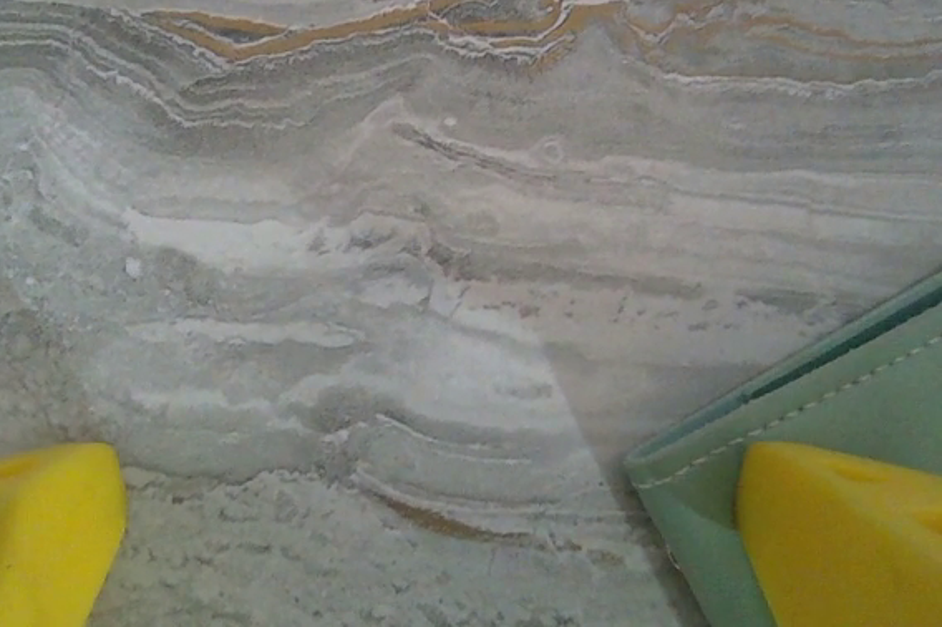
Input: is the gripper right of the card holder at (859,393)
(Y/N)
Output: N
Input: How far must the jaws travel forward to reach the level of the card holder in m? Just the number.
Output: 0.010
